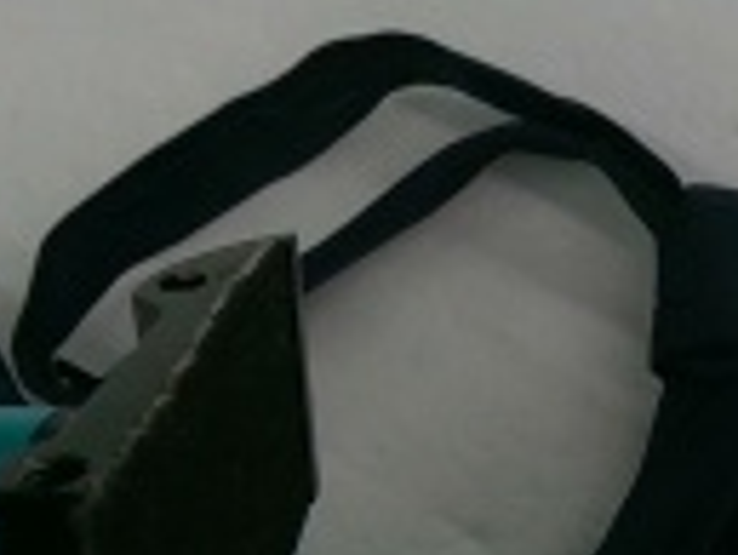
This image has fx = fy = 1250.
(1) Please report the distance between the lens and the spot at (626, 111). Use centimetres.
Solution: 15.2 centimetres
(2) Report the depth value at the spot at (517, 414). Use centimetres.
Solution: 14.6 centimetres
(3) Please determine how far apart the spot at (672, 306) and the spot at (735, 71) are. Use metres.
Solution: 0.037 metres
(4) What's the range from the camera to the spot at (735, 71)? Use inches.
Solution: 5.9 inches
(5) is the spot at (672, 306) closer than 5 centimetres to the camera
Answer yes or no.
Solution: No
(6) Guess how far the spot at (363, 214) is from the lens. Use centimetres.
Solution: 15.5 centimetres
